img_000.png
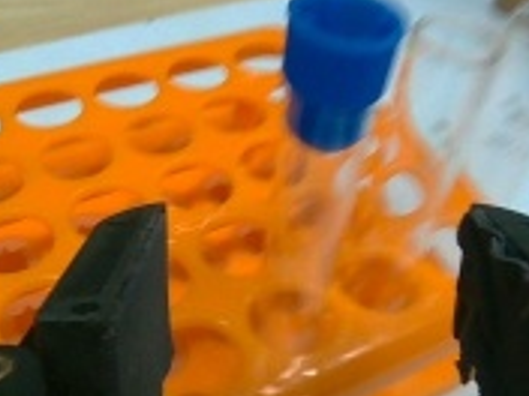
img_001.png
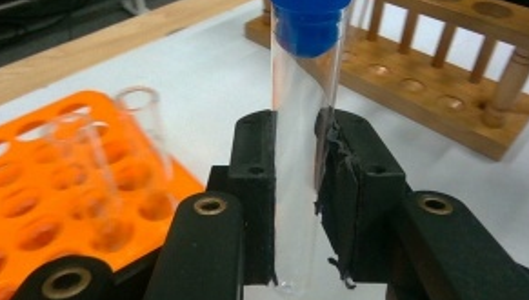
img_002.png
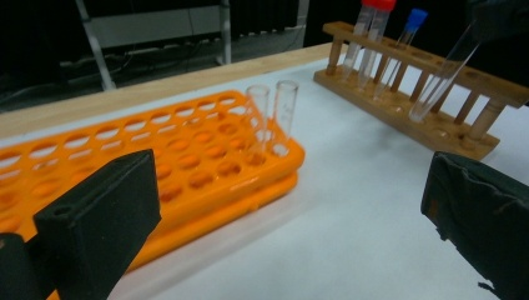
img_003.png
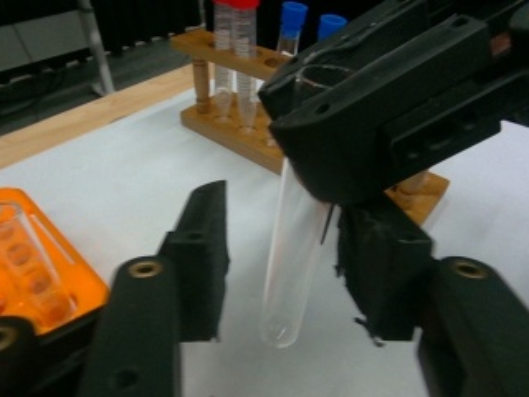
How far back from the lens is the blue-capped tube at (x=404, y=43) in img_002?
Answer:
~30.8 cm
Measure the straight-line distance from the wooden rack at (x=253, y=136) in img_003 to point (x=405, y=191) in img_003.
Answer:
~13.8 cm
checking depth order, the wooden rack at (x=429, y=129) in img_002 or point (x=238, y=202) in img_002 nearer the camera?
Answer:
point (x=238, y=202) in img_002
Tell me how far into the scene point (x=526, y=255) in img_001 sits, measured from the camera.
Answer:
~21.0 cm
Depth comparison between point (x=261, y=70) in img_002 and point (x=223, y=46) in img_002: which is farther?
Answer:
point (x=223, y=46) in img_002
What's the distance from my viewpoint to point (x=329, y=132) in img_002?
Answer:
~32.6 cm
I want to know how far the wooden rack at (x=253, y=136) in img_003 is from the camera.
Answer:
~32.0 cm
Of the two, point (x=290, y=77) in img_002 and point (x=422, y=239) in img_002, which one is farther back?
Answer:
point (x=290, y=77) in img_002
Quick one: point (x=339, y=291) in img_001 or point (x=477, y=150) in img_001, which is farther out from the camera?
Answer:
point (x=477, y=150) in img_001
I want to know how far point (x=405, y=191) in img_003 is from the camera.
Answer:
~24.7 cm
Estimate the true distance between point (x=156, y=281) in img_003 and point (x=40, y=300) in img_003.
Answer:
~12.2 cm
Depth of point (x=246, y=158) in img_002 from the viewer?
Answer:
~21.3 cm
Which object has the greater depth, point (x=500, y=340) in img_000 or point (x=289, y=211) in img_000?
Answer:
point (x=289, y=211) in img_000
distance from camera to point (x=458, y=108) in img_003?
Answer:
~6.3 cm
